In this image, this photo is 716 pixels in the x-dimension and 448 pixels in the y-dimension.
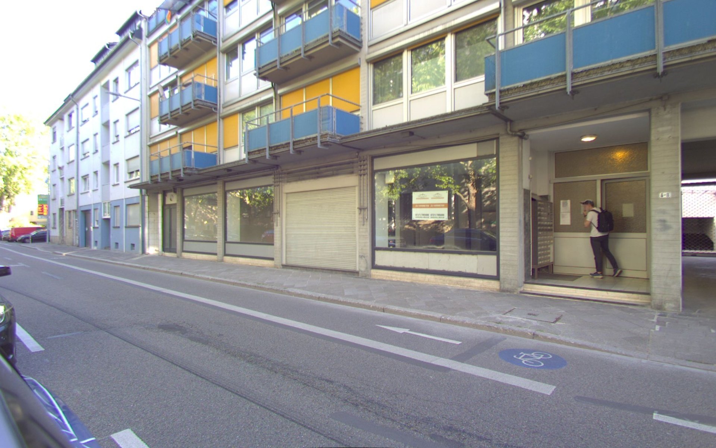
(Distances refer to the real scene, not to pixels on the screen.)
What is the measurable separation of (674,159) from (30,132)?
10445cm

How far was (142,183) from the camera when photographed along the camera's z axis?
70.4 ft

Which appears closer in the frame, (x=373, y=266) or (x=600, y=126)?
(x=600, y=126)

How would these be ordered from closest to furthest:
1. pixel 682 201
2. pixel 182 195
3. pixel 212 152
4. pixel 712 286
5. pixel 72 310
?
1. pixel 682 201
2. pixel 72 310
3. pixel 712 286
4. pixel 212 152
5. pixel 182 195

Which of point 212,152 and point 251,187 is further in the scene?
point 212,152

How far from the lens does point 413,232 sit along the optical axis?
1952 cm

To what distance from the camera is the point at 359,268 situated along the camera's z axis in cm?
1070

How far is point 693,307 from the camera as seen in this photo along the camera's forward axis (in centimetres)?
613

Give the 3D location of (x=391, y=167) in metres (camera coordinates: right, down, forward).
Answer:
(1.03, -1.46, 10.00)

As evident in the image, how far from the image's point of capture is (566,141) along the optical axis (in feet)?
28.4

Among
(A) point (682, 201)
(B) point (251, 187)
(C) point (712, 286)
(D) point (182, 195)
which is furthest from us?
(D) point (182, 195)

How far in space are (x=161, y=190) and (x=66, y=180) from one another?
882 inches

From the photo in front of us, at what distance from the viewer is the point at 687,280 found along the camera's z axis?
5.99 m

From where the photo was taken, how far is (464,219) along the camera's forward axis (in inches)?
586

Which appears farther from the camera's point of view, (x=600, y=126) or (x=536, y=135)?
(x=536, y=135)

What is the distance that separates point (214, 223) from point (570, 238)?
1645 cm

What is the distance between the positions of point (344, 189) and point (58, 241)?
38.3m

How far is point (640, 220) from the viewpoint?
8.44 meters

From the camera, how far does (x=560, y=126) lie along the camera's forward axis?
24.5 ft

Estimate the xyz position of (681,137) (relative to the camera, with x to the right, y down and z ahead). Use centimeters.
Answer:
(534, -134, 603)

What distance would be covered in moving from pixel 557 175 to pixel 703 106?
11.1 feet

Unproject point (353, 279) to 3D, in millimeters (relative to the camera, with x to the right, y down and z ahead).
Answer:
(34, 1535, 10275)

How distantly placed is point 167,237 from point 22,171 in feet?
267
